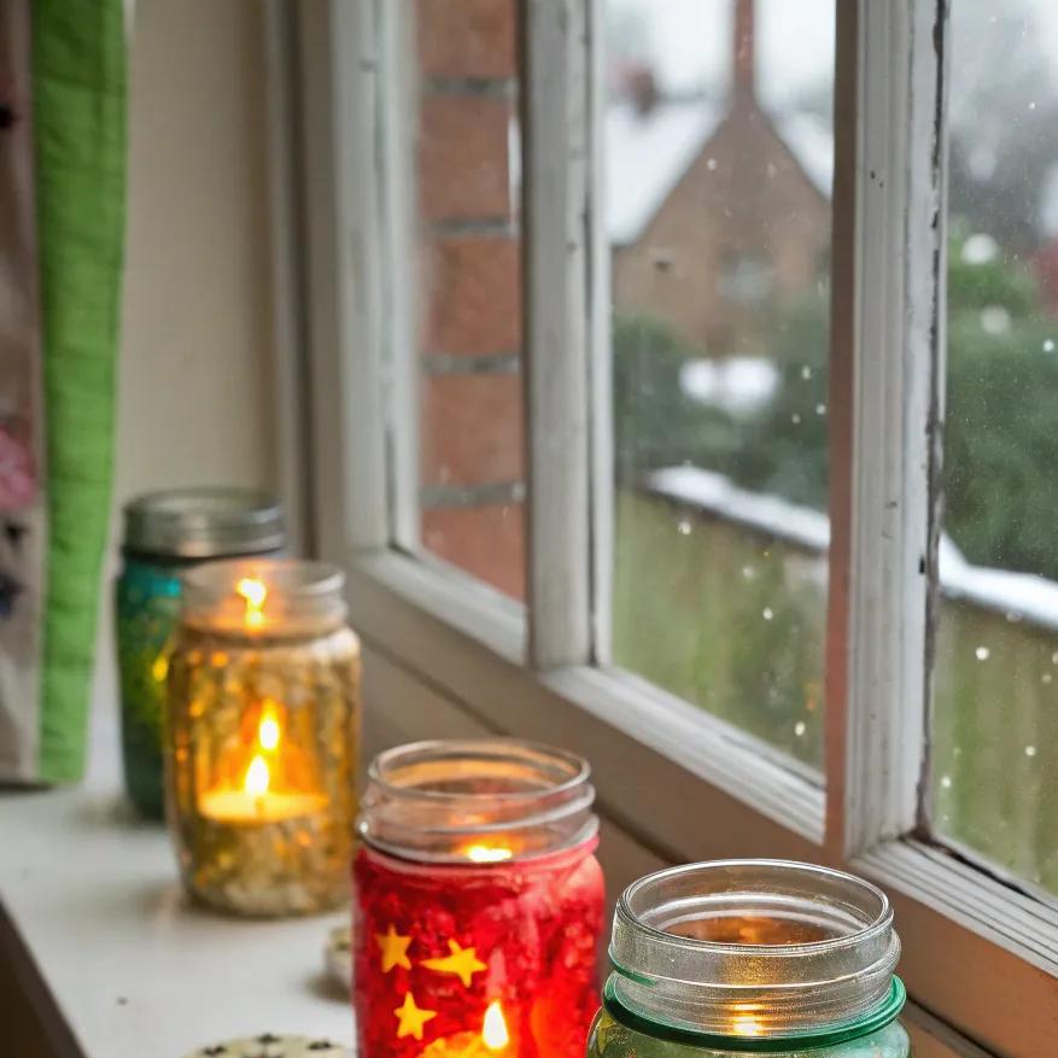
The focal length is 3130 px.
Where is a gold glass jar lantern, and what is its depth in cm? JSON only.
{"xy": [263, 738], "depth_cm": 102.1}
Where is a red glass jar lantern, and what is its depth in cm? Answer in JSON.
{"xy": [477, 974], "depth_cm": 80.7}
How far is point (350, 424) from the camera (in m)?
1.20
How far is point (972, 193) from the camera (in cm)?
77.5
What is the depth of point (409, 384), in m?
1.18
